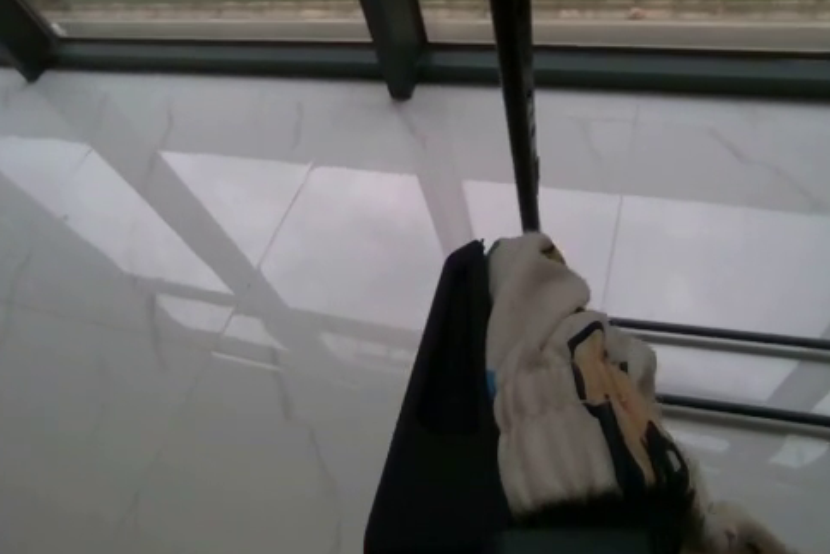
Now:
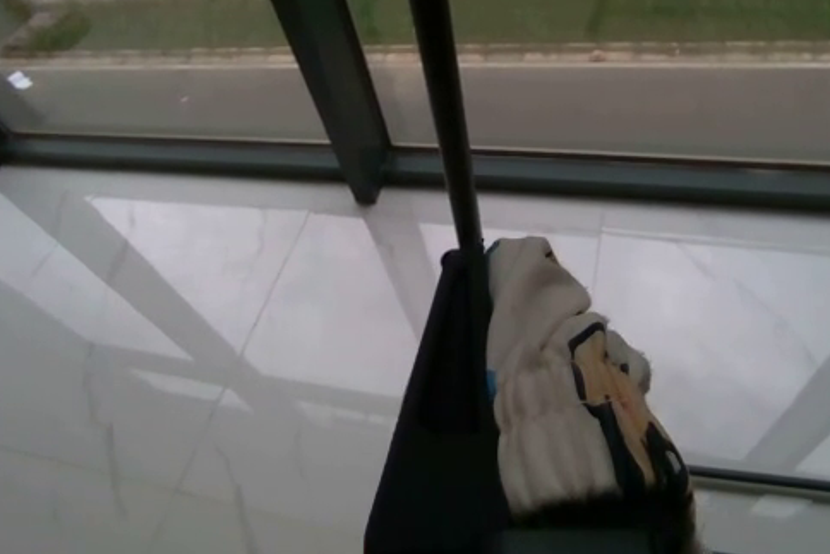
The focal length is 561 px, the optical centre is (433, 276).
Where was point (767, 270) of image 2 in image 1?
[804, 157]
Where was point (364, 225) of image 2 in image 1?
[398, 122]
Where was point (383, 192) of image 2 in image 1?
[417, 88]
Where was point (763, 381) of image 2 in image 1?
[797, 257]
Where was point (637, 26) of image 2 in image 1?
out of view
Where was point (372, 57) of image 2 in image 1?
out of view
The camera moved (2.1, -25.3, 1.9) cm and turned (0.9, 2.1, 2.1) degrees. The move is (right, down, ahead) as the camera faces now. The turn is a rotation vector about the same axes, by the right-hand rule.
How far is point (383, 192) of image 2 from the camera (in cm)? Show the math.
Same point in image 1: (417, 88)
Lens distortion: small
With the camera's turn undone = (417, 88) rotated by (-0.9, -2.1, -2.1) degrees = (390, 98)
Parallax in y = 98 − 192 = -94 px
Pixels from centre = 98 − 276 = -178 px
Depth = (focal length × move down − pixels from centre × move ahead) / parallax = (561 × (-25.3) − (-178) × 1.9) / (-94) = (-14193.3 − (-338.2)) / (-94) = -13855.1 / (-94) = 147.4 cm
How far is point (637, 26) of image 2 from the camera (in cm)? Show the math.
Same point in image 1: out of view, so can't triangulate
Estimated depth ≈ 110.3 cm
